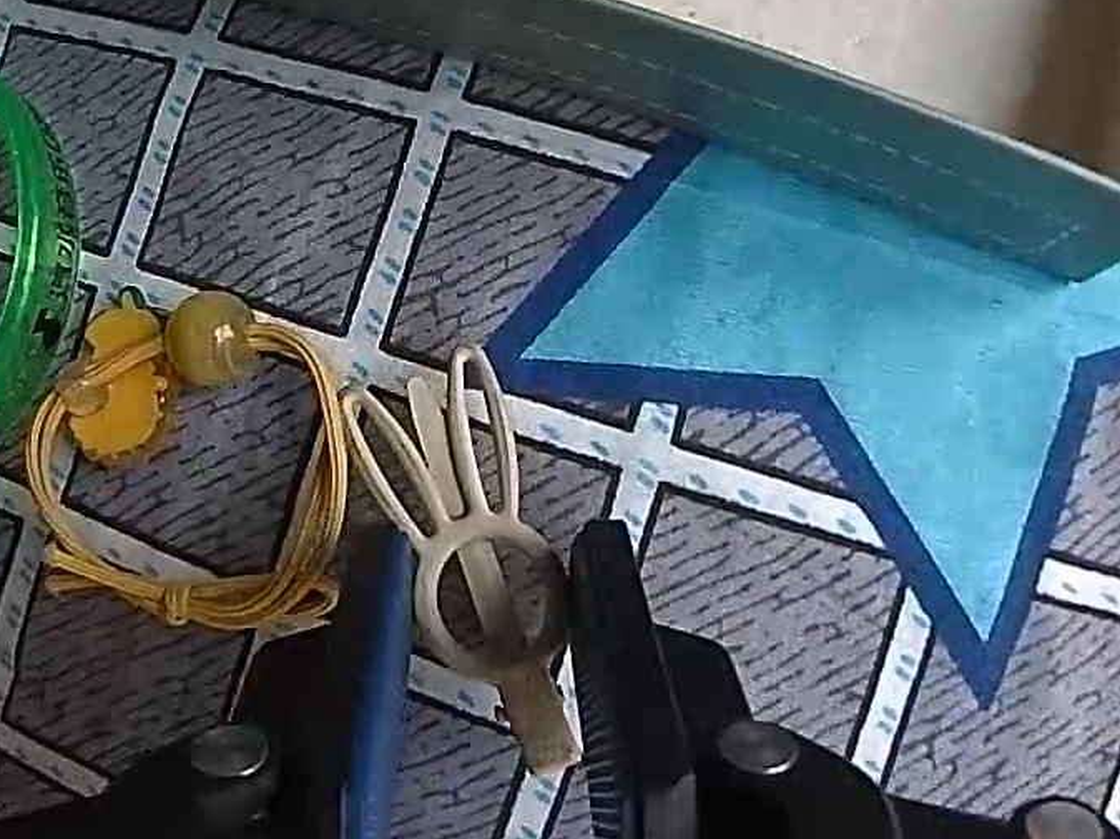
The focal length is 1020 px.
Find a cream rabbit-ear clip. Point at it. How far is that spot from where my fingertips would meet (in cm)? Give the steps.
Where the fingertips would meet: pixel (491, 581), depth ≈ 12.9 cm
Cream rabbit-ear clip: pixel (449, 519), depth ≈ 12.2 cm
Ahead = object depth - fingertip depth = 12.2 - 12.9 = -0.7 cm
Right of the fingertips ≈ -0.5 cm
Down from the fingertips ≈ -1.0 cm
Straight-line distance = √(ahead² + right² + down²) = √((-0.7)² + (-0.5)² + (-1.0)²) = 1.3 cm
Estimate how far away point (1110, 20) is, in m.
0.127
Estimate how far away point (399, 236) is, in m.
0.140
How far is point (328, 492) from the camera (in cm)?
13.2
